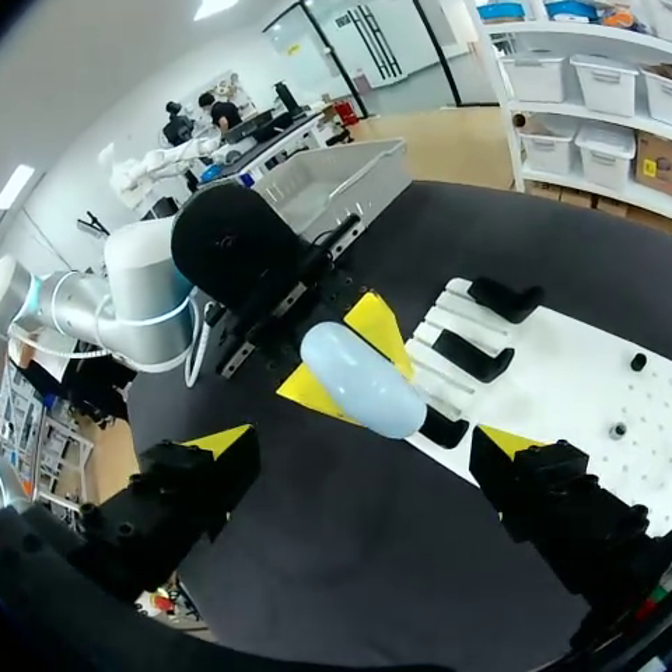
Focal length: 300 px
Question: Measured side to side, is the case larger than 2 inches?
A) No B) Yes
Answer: A

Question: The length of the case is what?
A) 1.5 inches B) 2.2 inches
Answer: B

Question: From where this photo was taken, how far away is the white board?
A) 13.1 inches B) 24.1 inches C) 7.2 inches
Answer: C

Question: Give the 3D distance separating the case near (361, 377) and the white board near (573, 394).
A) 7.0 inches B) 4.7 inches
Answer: A

